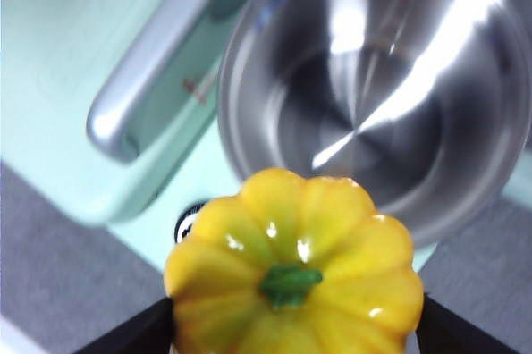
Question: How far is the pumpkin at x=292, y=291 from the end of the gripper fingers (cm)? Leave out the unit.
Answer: 2.2

